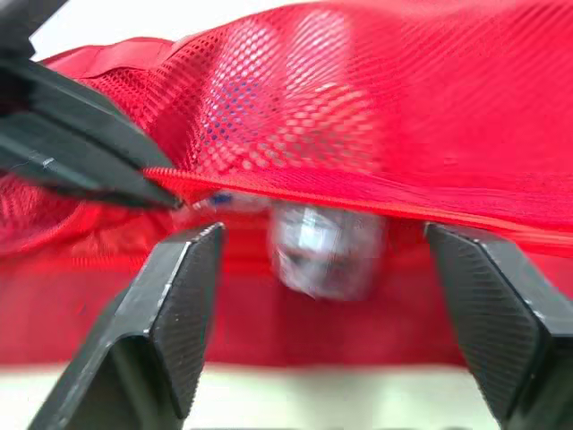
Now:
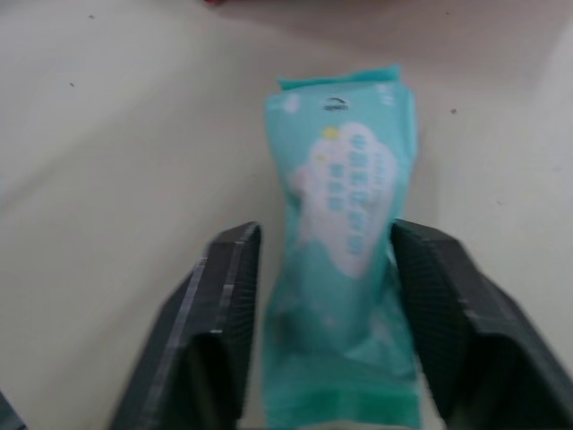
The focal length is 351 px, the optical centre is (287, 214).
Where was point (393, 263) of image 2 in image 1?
moved
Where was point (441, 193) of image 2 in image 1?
out of view
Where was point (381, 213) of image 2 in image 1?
moved
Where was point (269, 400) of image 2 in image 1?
out of view
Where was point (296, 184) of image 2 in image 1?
moved
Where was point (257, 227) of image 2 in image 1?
on the gripper
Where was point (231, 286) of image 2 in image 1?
on the gripper
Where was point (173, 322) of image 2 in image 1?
on the gripper
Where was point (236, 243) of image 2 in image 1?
on the gripper
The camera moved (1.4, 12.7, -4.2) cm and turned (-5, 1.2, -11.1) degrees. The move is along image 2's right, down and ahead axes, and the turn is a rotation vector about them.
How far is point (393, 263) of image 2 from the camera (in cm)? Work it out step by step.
Match in image 1: it moved, so can't triangulate
Depth ≈ 9.7 cm
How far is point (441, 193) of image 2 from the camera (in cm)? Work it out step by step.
Match in image 1: out of view, so can't triangulate
Depth ≈ 11.2 cm
